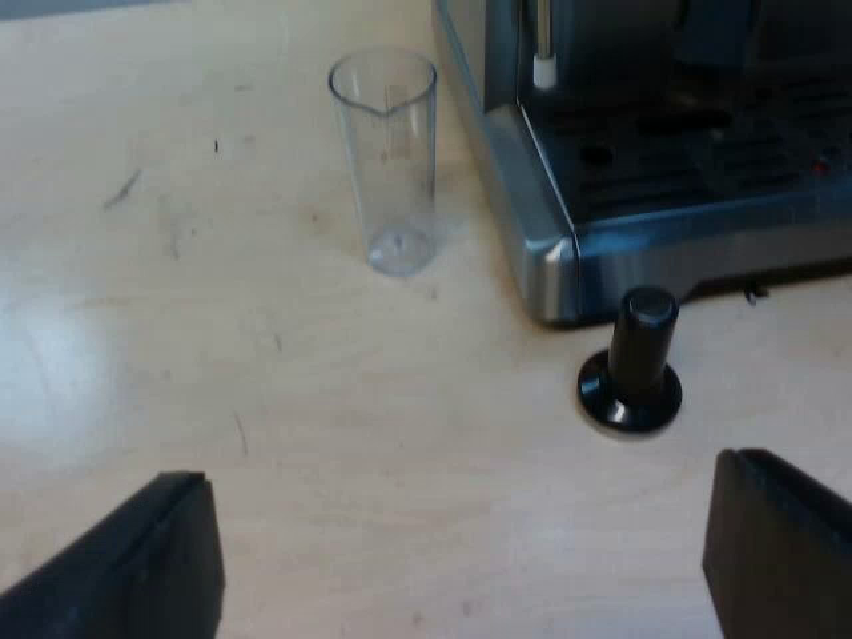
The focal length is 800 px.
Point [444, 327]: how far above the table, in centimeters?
roughly 0.0 centimeters
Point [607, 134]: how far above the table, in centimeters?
roughly 5.5 centimeters
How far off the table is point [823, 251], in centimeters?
roughly 2.9 centimeters
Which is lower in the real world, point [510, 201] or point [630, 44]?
point [510, 201]
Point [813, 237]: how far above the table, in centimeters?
roughly 3.9 centimeters
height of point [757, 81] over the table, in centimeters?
roughly 5.6 centimeters
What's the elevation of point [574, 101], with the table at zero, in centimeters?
roughly 6.1 centimeters
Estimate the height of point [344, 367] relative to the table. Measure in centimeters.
roughly 0.0 centimeters
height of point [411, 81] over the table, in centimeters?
roughly 10.2 centimeters
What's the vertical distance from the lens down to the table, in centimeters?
roughly 32.5 centimeters
